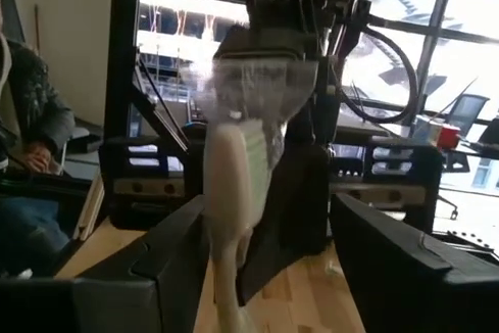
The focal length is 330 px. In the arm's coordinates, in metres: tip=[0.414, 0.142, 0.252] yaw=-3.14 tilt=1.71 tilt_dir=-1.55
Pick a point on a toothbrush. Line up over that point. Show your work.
Toothbrush: pixel (236, 169)
Spot straight below the gripper: (264, 287)
Error right in the picture ≈ -0.014 m
Error up in the picture ≈ -0.024 m (measured in the arm's xy plane; from this camera angle, the point appears above the landing spot)
Picture right, in the arm's axes = (cos(yaw), sin(yaw)) = (cos(-3.14), sin(-3.14)) = (-1.000, -0.002)
Picture up, in the arm's axes = (-sin(yaw), cos(yaw)) = (0.002, -1.000)
Move = error right × picture right + error up × picture up = -0.014 × (-1.000, -0.002) + (-0.024) × (0.002, -1.000) = (0.014, 0.024) m
Goal = tip + move = (0.414, 0.142) + (0.014, 0.024) = (0.428, 0.166) m
Distance to move = √(0.014² + 0.024²) = 0.028 m
Lined up to begin with (within 0.02 m)? 0.028 ≥ 0.02, so no
